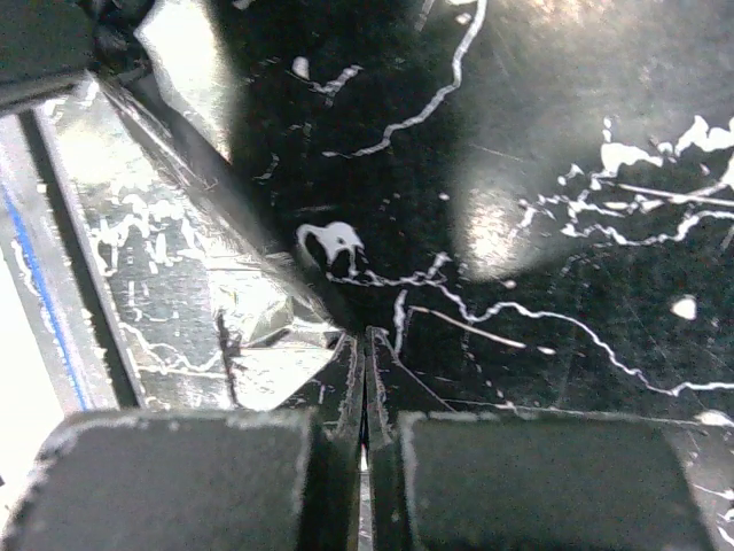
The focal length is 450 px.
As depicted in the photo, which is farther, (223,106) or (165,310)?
(165,310)

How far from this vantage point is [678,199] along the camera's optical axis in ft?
0.31

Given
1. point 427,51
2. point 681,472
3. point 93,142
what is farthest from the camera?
point 93,142

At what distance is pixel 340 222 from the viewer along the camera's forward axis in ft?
0.50

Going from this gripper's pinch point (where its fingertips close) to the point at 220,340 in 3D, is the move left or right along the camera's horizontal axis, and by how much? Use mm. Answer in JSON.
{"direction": "left", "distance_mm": 70}

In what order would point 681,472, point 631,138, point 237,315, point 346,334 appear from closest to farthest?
1. point 681,472
2. point 631,138
3. point 346,334
4. point 237,315

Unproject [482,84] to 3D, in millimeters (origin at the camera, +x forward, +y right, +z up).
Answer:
(112, 28, 49)

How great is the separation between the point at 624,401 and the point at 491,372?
0.115 ft

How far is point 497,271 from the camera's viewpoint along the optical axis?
123 mm

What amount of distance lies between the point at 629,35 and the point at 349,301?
0.352ft

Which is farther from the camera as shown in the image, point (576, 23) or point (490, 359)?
point (490, 359)

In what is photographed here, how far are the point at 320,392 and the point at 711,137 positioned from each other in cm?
9.3

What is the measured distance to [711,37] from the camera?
8.5 cm

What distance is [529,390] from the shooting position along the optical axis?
12.7 cm

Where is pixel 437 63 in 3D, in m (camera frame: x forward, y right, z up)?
(0.117, 0.017, 0.057)

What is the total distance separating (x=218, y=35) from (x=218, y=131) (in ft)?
0.11

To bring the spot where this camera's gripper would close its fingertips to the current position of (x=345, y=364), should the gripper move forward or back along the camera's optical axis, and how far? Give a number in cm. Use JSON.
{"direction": "back", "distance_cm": 4.0}

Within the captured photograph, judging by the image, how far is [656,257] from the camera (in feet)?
0.33

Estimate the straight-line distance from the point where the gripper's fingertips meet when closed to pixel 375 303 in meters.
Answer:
0.01

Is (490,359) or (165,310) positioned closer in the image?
(490,359)

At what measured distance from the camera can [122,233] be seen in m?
0.24

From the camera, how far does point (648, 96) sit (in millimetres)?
93

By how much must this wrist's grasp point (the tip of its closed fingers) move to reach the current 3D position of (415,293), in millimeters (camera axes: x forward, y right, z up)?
(-8, 16, 15)

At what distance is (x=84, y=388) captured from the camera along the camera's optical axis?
13.35 inches

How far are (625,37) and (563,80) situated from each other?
0.045ft

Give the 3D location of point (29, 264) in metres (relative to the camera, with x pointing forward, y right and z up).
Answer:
(0.336, -0.259, 0.012)

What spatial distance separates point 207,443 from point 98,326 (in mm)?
318
